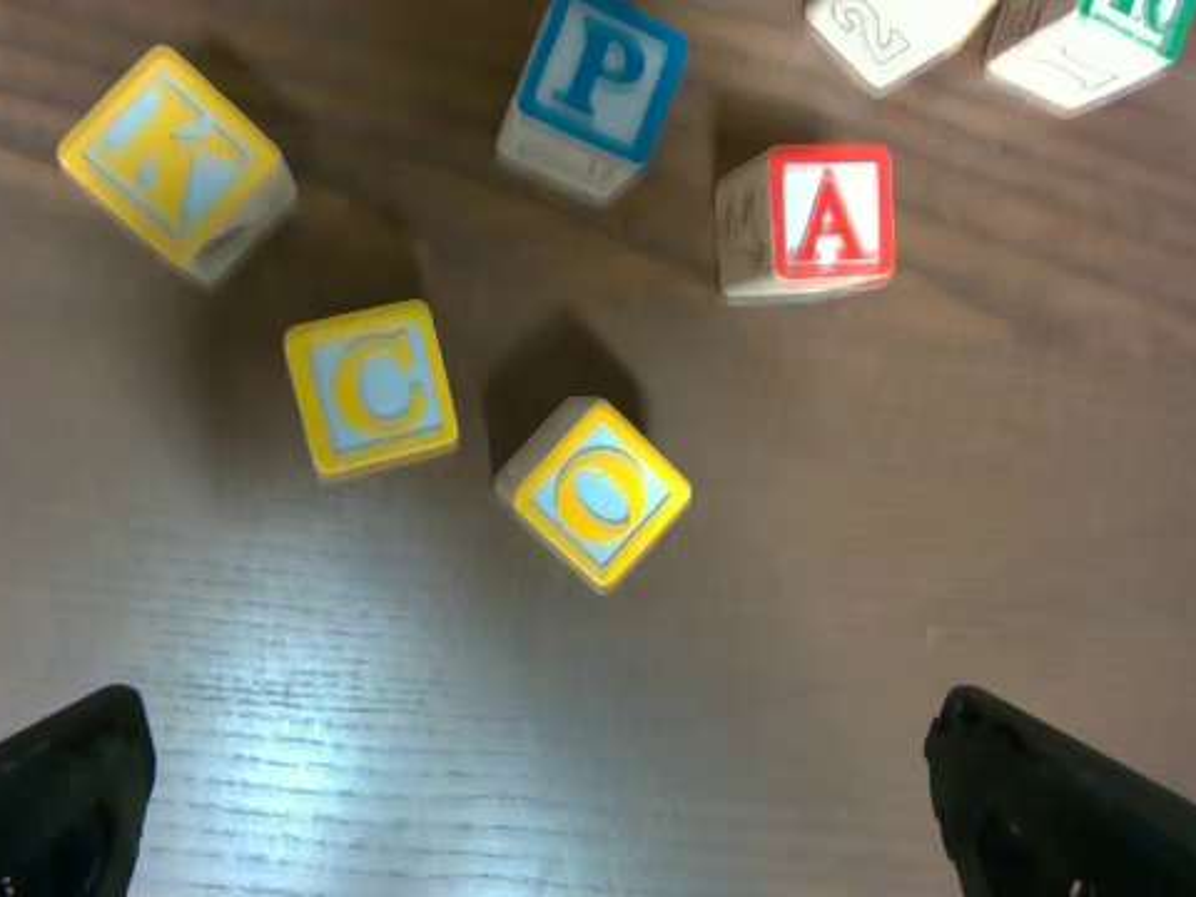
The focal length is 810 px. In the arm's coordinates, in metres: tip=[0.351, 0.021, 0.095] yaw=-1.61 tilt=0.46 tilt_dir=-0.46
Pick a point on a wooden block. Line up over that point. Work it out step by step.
Wooden block: pixel (596, 88)
Spot straight below the gripper: (445, 570)
Offset right in the image ≈ 0.028 m
Offset up in the image ≈ 0.105 m
Image right, in the arm's axes = (cos(yaw), sin(yaw)) = (cos(-1.61), sin(-1.61)) = (-0.039, -0.999)
Image up, in the arm's axes = (-sin(yaw), cos(yaw)) = (0.999, -0.039)
Move = offset right · image right + offset up · image up = 0.028 · (-0.039, -0.999) + 0.105 · (0.999, -0.039) = (0.104, -0.032) m
Goal = tip + move = (0.351, 0.021) + (0.104, -0.032) = (0.455, -0.011) m
Length of the move = √(0.104² + (-0.032)²) = 0.109 m
Lined up to begin with (within 0.02 m)? 0.109 ≥ 0.02, so no
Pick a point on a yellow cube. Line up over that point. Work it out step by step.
Yellow cube: pixel (370, 382)
Spot straight below the gripper: (445, 570)
Offset right in the image ≈ -0.018 m
Offset up in the image ≈ 0.044 m
Image right, in the arm's axes = (cos(yaw), sin(yaw)) = (cos(-1.61), sin(-1.61)) = (-0.039, -0.999)
Image up, in the arm's axes = (-sin(yaw), cos(yaw)) = (0.999, -0.039)
Move = offset right · image right + offset up · image up = -0.018 · (-0.039, -0.999) + 0.044 · (0.999, -0.039) = (0.045, 0.016) m
Goal = tip + move = (0.351, 0.021) + (0.045, 0.016) = (0.396, 0.037) m
Length of the move = √(0.045² + 0.016²) = 0.048 m
Lined up to begin with (within 0.02 m)? 0.048 ≥ 0.02, so no
